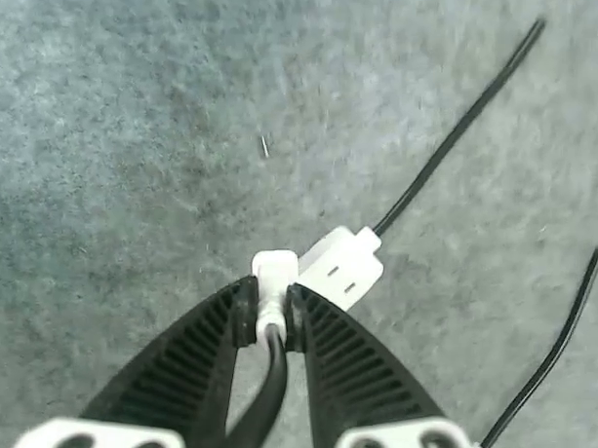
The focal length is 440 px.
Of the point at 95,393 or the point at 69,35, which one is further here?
the point at 95,393

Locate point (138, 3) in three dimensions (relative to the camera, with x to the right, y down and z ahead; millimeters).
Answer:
(-67, -92, 185)

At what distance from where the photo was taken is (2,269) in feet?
0.655

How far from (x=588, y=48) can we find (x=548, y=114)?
38 millimetres

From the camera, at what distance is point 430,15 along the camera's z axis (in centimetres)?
20.4

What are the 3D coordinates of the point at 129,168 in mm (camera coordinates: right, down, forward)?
(-76, -25, 198)

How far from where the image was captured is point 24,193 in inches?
7.65

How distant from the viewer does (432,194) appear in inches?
8.71

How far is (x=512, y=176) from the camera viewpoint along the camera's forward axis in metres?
0.226

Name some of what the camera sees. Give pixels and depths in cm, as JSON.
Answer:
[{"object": "small white plug", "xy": [273, 267], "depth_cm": 14.8}, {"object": "white outlet socket", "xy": [343, 270], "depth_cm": 20.7}]

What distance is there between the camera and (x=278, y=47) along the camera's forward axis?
19.7cm

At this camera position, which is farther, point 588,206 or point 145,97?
point 588,206

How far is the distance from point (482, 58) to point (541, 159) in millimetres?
61

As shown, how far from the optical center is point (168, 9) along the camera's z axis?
0.188 meters

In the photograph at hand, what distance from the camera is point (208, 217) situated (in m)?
0.208

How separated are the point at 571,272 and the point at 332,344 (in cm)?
19.8

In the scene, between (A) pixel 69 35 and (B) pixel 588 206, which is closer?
(A) pixel 69 35

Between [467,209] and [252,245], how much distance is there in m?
0.112
